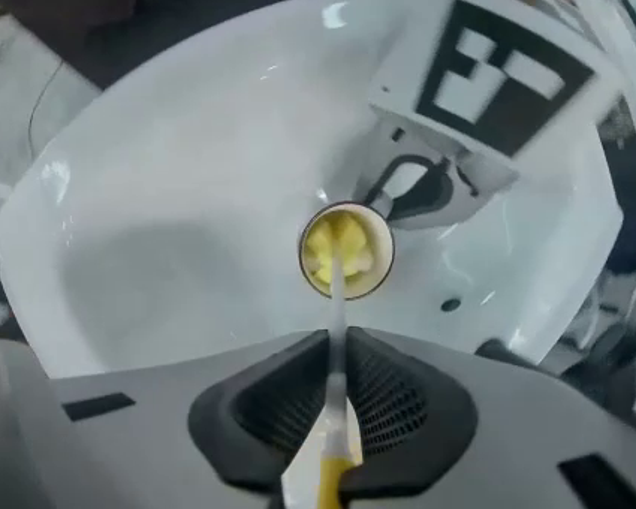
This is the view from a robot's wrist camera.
measured depth of pixel (338, 382) (mm): 103
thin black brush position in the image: not in view
brush position in the image: (332, 342)
